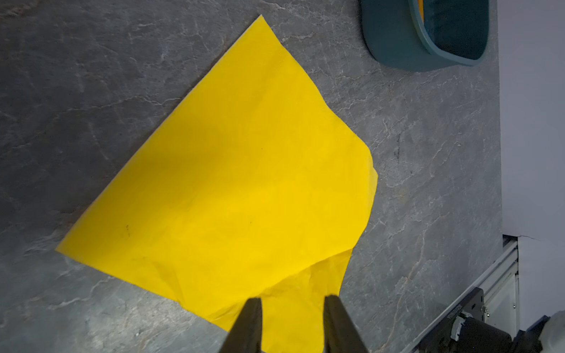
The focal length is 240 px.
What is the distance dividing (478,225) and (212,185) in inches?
19.19

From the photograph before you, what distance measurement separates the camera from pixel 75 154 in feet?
0.46

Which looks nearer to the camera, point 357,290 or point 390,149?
point 357,290

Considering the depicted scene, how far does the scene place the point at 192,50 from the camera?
17.1 centimetres

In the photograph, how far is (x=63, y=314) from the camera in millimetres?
141

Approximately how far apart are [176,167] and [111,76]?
62 mm

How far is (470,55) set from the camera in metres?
0.28

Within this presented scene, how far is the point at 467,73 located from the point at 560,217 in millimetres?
363

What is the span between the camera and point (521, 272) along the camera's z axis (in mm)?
555

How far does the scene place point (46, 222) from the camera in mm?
136

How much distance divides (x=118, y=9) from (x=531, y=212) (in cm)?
75.6

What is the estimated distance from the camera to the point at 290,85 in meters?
0.21

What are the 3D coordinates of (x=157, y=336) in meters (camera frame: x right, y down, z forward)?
(-0.085, 0.102, 0.166)

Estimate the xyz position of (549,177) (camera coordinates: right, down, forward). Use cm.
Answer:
(54.0, 0.1, 47.2)

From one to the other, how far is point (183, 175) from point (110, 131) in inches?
1.91

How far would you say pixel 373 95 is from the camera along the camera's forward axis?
271 mm

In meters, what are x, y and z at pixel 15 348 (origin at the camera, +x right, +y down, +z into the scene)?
(-0.141, 0.085, 0.131)

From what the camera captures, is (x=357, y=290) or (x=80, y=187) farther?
(x=357, y=290)

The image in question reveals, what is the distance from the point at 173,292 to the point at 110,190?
75 mm

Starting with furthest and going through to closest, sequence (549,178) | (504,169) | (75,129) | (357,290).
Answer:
1. (504,169)
2. (549,178)
3. (357,290)
4. (75,129)

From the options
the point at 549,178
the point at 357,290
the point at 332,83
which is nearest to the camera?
the point at 332,83

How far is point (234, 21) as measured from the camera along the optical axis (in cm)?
18.6

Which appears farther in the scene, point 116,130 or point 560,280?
point 560,280
